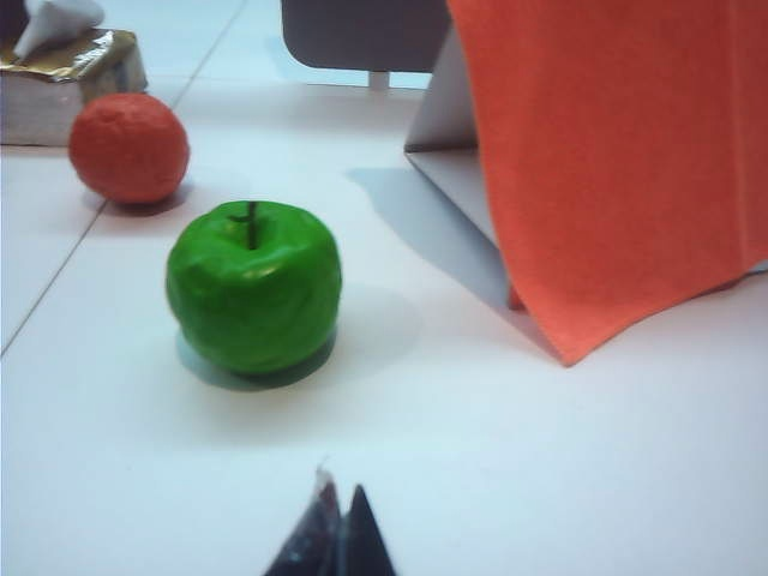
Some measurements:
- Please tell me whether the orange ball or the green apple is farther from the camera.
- the orange ball
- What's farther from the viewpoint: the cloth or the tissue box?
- the tissue box
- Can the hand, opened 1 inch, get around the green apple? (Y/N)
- N
